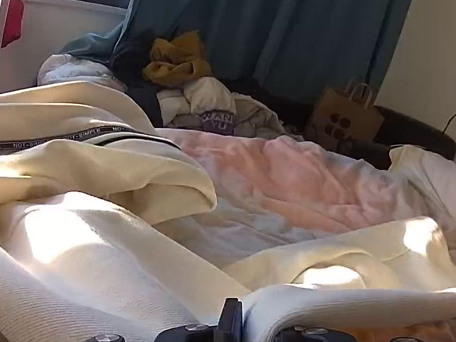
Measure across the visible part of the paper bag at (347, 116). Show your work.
Physical size ~ 32.3 cm
Opposite edges: (316, 102), (377, 131)
Size in pixels = sqrt((377 - 316)**2 + (131 - 102)**2) = 68 px
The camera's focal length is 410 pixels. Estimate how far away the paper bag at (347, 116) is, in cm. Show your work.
Distance = focal length * physical size / size in pixels = 410 * 32.3 / 68 = 194.7 cm
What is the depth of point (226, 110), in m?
1.27
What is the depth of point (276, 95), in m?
1.98
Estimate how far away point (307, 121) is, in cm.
202.0
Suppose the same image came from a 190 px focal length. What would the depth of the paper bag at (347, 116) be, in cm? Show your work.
Distance = focal length * physical size / size in pixels = 190 * 32.3 / 68 = 90.2 cm
